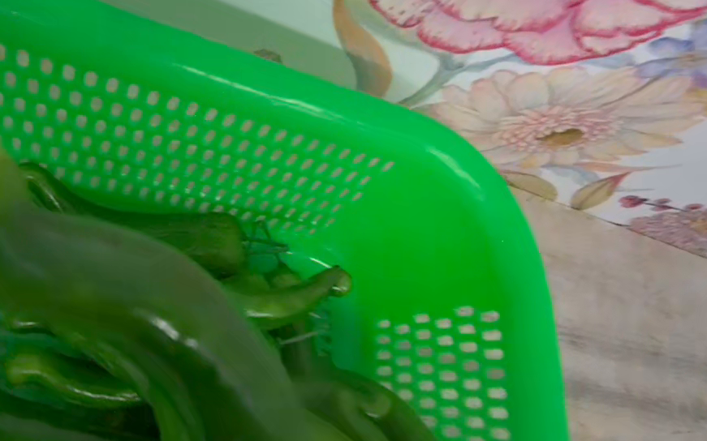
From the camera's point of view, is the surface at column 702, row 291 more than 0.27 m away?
Yes
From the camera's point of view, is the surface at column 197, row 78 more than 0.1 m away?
Yes
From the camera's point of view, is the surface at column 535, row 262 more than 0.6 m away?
No
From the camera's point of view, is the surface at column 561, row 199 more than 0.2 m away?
Yes
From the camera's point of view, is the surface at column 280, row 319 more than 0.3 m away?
No
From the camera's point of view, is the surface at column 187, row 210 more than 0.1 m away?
Yes
